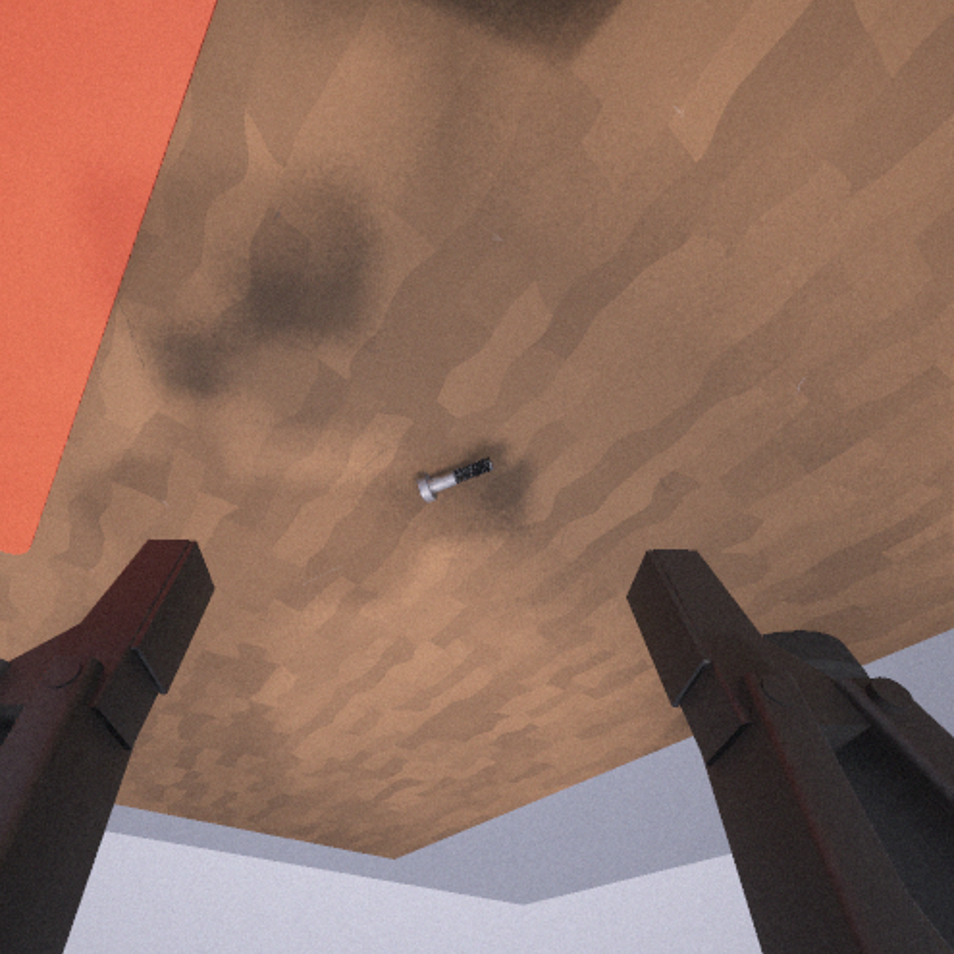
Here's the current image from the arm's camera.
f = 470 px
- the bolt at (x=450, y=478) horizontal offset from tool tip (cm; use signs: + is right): +1
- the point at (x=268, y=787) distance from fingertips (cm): 41
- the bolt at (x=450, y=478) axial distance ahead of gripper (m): 0.08
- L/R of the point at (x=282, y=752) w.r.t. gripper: left
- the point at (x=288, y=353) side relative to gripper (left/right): left
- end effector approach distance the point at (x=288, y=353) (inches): 4
